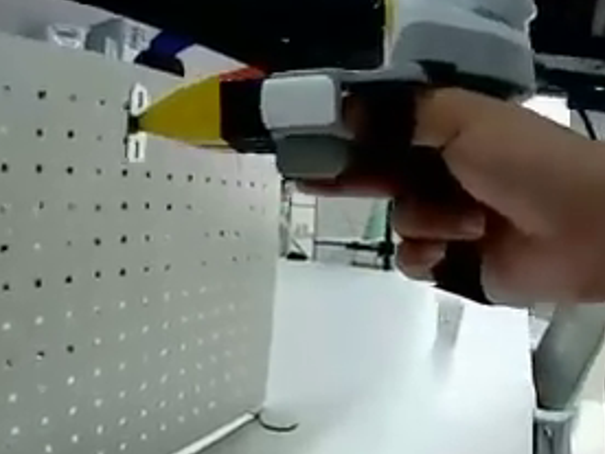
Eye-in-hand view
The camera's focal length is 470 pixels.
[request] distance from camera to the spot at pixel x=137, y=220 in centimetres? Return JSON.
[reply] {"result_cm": 35.0}
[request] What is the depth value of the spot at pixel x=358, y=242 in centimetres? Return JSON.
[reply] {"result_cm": 228.3}
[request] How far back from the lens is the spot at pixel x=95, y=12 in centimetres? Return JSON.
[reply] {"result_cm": 301.4}
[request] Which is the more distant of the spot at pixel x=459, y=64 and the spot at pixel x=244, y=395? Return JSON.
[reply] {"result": "spot at pixel x=244, y=395"}
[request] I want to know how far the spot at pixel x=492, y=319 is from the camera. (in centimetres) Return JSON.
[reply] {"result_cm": 127.2}
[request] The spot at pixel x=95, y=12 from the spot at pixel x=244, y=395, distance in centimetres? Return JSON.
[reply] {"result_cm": 341.1}
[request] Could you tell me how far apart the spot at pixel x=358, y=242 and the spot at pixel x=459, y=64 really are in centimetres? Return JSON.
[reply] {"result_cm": 212.0}
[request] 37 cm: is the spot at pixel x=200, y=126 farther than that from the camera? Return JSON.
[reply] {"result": false}
